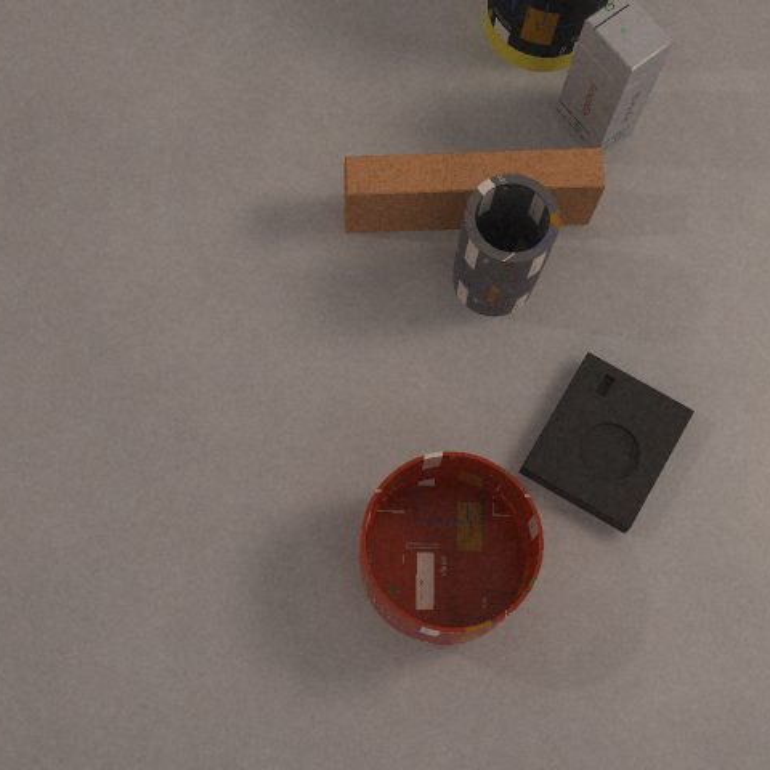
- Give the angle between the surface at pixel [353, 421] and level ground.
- 0°
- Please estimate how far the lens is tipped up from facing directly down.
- 17°
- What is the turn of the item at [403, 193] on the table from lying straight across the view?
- 3°
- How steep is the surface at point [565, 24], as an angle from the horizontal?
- 90°
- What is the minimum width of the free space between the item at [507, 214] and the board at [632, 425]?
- 4.0 cm
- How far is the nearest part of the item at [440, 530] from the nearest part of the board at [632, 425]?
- 1.7 cm
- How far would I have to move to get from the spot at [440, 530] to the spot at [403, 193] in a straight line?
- 16.1 cm
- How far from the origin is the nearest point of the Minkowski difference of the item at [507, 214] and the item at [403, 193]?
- 0.6 cm
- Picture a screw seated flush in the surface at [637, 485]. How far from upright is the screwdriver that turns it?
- 1°
